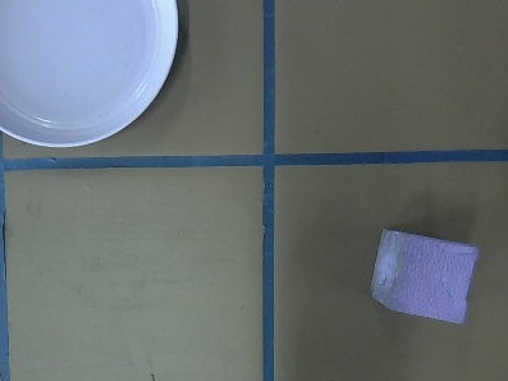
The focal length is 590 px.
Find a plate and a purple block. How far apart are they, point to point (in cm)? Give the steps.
Plate: at (62, 14), depth ≈ 50.9 cm
Purple block: at (422, 276), depth ≈ 44.1 cm
Difference in the image plane ≈ 36.0 cm
Depth difference = 50.9 - 44.1 = 6.8 cm
Straight-line distance = √(difference in the image plane² + depth difference²) = √(36.0² + 6.8²) = 36.6 cm
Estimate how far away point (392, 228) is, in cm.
50.2
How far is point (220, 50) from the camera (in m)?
0.50
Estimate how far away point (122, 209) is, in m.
0.52
